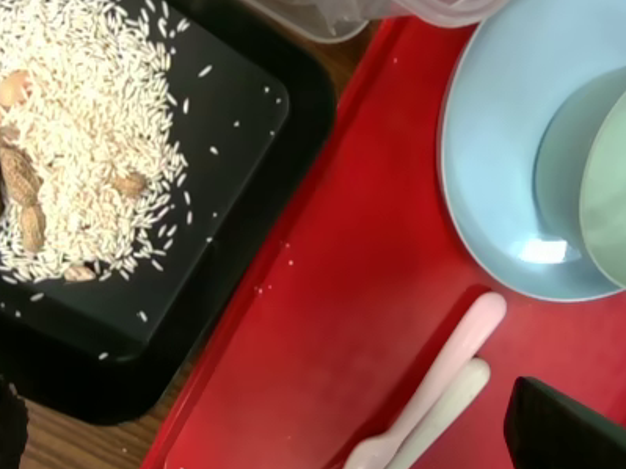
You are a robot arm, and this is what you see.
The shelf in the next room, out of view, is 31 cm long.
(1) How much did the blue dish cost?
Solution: The photo can't tell me its price.
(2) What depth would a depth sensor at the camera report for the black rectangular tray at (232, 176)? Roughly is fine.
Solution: The estimated depth of the black rectangular tray at (232, 176) from the camera is 10 inches.
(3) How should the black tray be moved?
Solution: Keep it level and move it slowly.
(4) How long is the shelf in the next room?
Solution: The shelf is 31 cm long.
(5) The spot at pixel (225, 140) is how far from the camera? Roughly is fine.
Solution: The distance between the lens and the spot at pixel (225, 140) is 9 inches.
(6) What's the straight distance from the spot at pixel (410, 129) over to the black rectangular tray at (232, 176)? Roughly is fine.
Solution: The Euclidean distance from the spot at pixel (410, 129) to the black rectangular tray at (232, 176) measures 4 inches.
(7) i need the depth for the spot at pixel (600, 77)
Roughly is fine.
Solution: The camera is separated from the spot at pixel (600, 77) by 11 inches.
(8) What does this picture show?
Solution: A black tray holding rice and peanuts sits beside a red tray with a light blue dish, a pale green cup-like item and two pale utensils.
